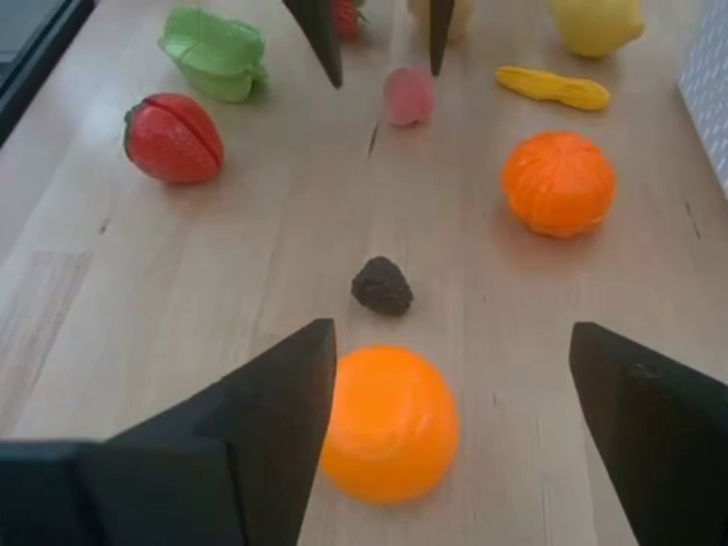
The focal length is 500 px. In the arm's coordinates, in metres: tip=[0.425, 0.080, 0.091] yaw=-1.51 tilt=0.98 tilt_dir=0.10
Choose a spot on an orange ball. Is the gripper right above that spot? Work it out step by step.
Orange ball: pixel (395, 423)
Spot straight below the gripper: (453, 435)
Gap right in the image: about -0.018 m
Gap up in the image: about 0.001 m
Image right, in the arm's axes = (cos(yaw), sin(yaw)) = (cos(-1.51), sin(-1.51)) = (0.061, -0.998)
Image up, in the arm's axes = (-sin(yaw), cos(yaw)) = (0.998, 0.061)
Move = gap right * image right + gap up * image up = -0.018 * (0.061, -0.998) + 0.001 * (0.998, 0.061) = (0.000, 0.018) m
Goal = tip + move = (0.425, 0.080) + (0.000, 0.018) = (0.425, 0.098) m
Distance to move = sqrt(0.000^2 + 0.018^2) = 0.018 m
Lined up (within 0.02 m)? 0.018 < 0.02, so yes
